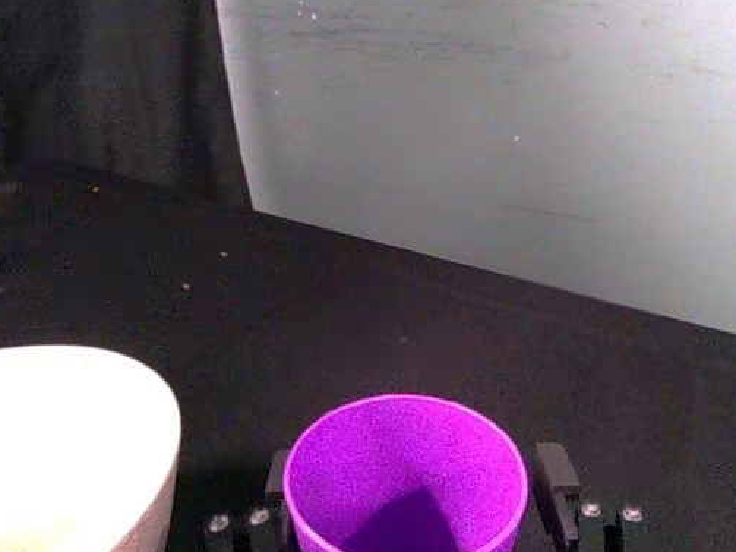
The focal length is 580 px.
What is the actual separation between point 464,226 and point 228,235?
1.232ft

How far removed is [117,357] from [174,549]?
8.6 centimetres

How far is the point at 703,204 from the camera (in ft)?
2.000

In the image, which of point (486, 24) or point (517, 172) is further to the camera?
point (517, 172)

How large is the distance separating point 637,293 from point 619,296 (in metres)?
0.021

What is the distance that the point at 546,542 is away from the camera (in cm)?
23.8

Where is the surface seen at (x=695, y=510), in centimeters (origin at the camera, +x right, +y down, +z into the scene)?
(14.2, 10.1, 24.8)

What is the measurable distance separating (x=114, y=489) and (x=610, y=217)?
1.997 ft

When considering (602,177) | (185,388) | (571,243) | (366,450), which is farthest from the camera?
(571,243)

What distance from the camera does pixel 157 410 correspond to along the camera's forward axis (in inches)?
7.96

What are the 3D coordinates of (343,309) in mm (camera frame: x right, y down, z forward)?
(-17, 23, 404)

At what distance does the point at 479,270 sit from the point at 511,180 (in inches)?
12.45

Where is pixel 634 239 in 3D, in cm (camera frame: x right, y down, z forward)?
(31.3, -4.3, 66.8)

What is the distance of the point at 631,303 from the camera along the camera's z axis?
2.292ft

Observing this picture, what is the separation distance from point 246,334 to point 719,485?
0.897 feet

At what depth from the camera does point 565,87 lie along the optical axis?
2.118ft

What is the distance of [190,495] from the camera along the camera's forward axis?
26.5 cm

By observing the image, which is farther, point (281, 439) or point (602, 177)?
point (602, 177)

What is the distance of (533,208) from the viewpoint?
0.726 m

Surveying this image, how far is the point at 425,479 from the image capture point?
0.541 ft

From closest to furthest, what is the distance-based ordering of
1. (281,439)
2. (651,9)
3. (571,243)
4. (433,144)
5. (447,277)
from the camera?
1. (281,439)
2. (447,277)
3. (651,9)
4. (571,243)
5. (433,144)

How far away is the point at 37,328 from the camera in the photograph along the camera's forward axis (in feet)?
1.305

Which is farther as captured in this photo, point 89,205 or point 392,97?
point 392,97
